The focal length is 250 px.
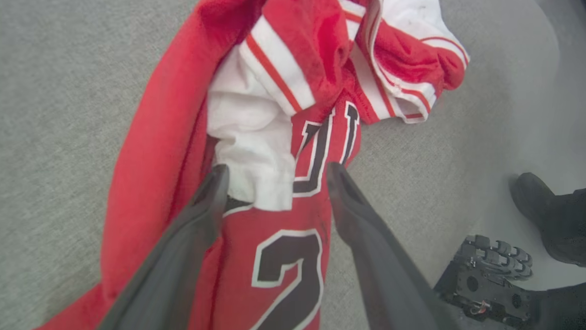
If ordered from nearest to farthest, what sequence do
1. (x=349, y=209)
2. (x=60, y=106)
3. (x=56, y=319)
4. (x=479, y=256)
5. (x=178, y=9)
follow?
(x=349, y=209), (x=56, y=319), (x=60, y=106), (x=178, y=9), (x=479, y=256)

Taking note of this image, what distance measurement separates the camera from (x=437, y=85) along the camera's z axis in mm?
158

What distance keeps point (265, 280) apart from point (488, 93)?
0.948ft

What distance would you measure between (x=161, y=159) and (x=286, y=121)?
0.204 feet

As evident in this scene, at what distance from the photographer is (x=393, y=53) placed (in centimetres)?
14.8

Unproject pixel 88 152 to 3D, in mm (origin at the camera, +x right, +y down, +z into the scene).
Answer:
(-116, -7, 133)

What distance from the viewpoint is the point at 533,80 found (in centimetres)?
28.3

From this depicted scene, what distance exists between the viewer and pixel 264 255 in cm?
11.4

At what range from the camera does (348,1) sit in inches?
4.58

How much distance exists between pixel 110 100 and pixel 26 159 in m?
0.053

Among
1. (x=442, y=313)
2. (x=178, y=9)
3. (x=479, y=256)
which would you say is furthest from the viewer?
(x=479, y=256)

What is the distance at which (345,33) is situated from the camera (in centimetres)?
11.1

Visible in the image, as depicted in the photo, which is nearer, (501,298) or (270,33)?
(270,33)

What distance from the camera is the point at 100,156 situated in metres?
0.134

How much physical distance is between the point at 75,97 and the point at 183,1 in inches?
4.03

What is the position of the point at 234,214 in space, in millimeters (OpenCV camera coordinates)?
(-28, 23, 115)

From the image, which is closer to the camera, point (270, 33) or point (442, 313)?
point (442, 313)

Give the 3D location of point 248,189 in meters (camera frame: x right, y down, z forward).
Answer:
(-0.021, 0.011, 0.112)

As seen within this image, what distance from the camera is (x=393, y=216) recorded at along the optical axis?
7.40 inches

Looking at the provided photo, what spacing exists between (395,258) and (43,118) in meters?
0.189

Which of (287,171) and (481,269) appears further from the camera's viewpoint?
(481,269)

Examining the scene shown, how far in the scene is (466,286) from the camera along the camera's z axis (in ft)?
1.488

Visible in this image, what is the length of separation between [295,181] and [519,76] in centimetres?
32.4
